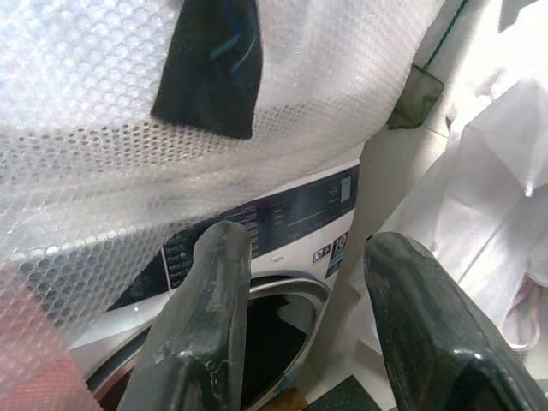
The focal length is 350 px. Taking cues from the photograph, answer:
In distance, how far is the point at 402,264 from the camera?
3.09 inches

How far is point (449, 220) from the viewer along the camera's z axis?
20.59 inches

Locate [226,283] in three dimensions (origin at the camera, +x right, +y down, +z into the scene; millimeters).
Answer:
(-10, 15, 69)

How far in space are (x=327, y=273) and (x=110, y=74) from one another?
0.514 metres

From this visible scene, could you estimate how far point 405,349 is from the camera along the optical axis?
0.229 ft

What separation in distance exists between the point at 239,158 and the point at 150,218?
10.2 centimetres

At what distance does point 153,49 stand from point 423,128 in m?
0.519

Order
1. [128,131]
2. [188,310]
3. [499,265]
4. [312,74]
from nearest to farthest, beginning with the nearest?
[188,310] < [128,131] < [312,74] < [499,265]

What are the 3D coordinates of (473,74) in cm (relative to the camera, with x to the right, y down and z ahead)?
(29.8, -20.3, 51.7)

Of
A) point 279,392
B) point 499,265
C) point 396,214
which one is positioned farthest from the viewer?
point 279,392

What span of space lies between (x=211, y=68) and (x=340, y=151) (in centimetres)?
26.9

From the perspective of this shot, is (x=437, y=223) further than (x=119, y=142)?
Yes

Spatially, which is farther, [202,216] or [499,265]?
[499,265]

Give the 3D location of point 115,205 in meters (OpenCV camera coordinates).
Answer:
(-0.134, -0.002, 0.288)

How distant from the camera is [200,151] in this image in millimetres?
307

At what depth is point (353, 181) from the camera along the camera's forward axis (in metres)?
0.549

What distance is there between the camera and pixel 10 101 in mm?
198

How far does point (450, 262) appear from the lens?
528 mm

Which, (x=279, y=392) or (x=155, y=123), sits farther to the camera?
(x=279, y=392)

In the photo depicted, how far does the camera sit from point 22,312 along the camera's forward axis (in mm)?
246

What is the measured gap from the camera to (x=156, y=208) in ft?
1.048

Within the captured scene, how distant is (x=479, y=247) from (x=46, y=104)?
521mm

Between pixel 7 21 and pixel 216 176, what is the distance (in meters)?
0.197
